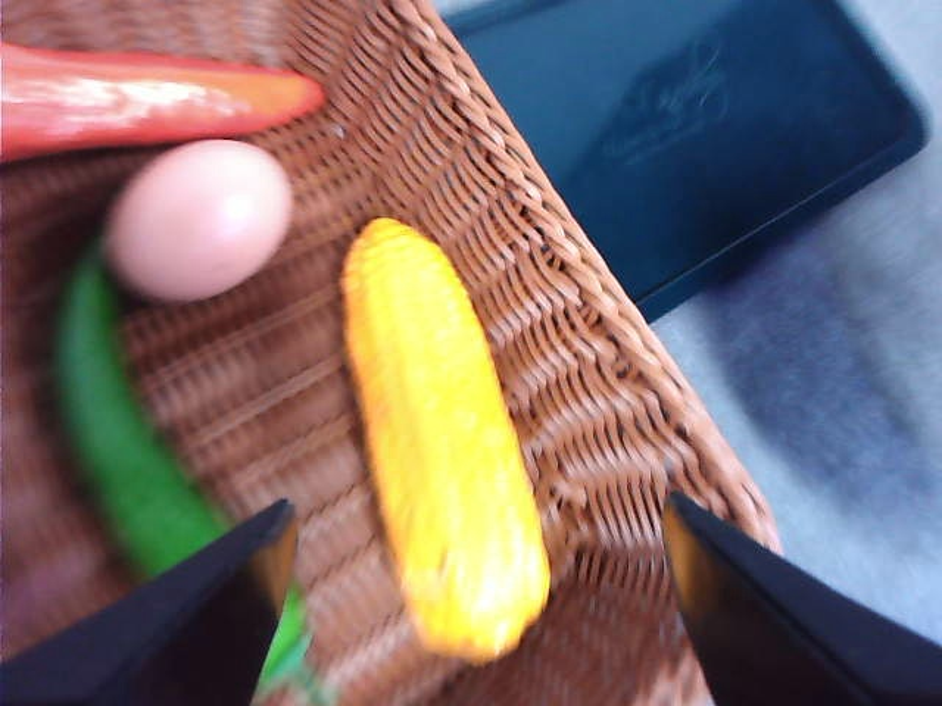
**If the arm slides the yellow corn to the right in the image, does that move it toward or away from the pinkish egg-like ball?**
Away from.

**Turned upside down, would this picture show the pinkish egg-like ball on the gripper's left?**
No.

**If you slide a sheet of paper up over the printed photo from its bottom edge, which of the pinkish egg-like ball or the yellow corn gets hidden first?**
The yellow corn.

